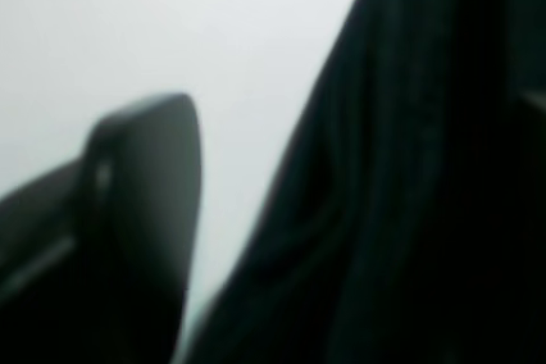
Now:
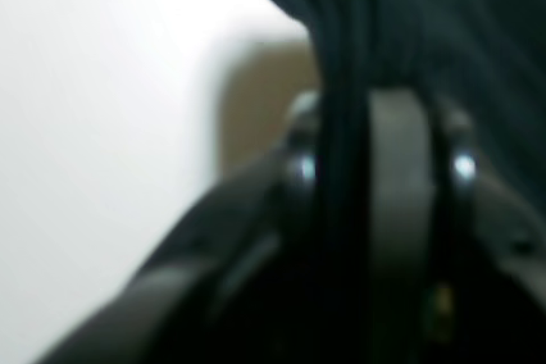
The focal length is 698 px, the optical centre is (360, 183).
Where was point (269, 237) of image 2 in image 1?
on the gripper
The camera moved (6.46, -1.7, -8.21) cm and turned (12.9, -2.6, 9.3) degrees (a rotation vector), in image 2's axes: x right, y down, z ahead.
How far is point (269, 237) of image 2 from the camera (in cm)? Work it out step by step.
Same point in image 1: it moves with the camera, so can't triangulate
Estimated depth ≈ 9.1 cm
